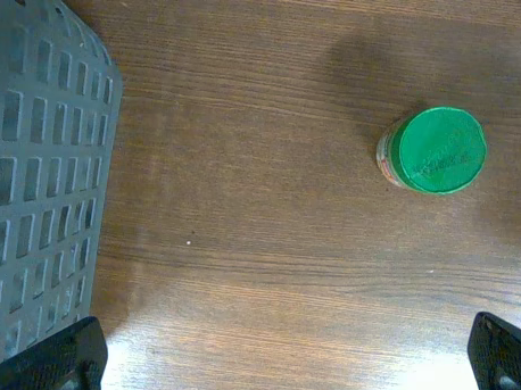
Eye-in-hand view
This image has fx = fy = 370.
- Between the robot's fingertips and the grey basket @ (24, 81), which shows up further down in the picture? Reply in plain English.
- The robot's fingertips are further down in the picture.
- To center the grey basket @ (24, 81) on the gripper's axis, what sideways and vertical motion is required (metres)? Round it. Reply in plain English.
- The in-plane displacement from the gripper axis to the grey basket @ (24, 81) amounts to 0.15 metres to the left and 0.04 metres up.
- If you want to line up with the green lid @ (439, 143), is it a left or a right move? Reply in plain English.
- Relative to the gripper, the green lid @ (439, 143) is on the right.
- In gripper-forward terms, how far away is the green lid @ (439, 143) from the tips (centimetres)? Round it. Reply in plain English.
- Along the tool axis, the green lid @ (439, 143) sits beyond the tool tip by 20 centimetres.
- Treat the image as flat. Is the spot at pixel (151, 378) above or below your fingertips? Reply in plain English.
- The spot at pixel (151, 378) appears below the fingertips in the image.
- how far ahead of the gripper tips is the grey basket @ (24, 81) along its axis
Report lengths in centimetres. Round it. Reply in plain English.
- The along-axis distance from the fingertips to the grey basket @ (24, 81) works out to 15 centimetres.
